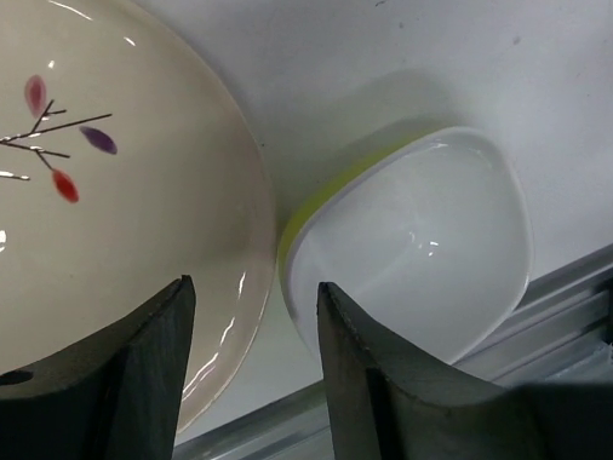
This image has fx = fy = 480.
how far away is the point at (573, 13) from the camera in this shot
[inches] About 8.8 in
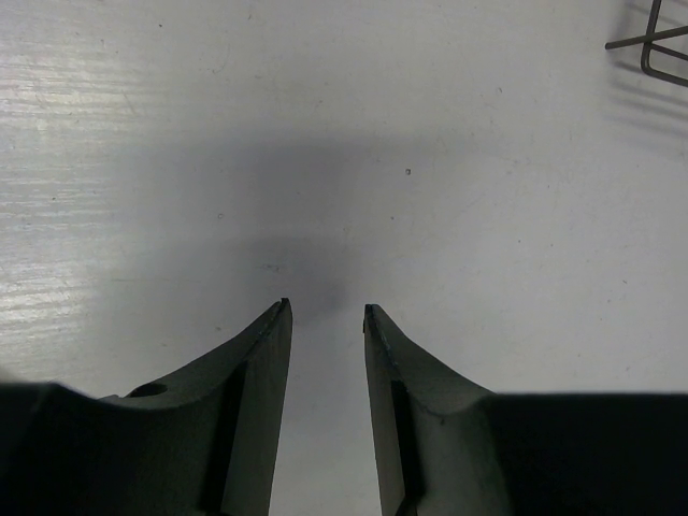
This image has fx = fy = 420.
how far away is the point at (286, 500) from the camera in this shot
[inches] About 8.5 in
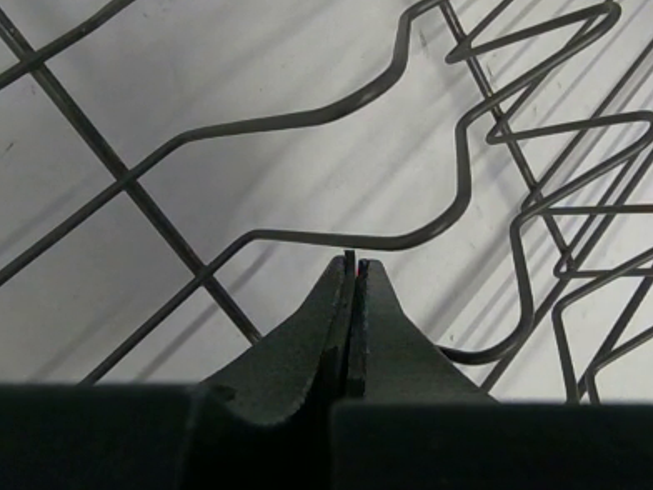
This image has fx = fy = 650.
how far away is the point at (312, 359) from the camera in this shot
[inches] About 3.5 in
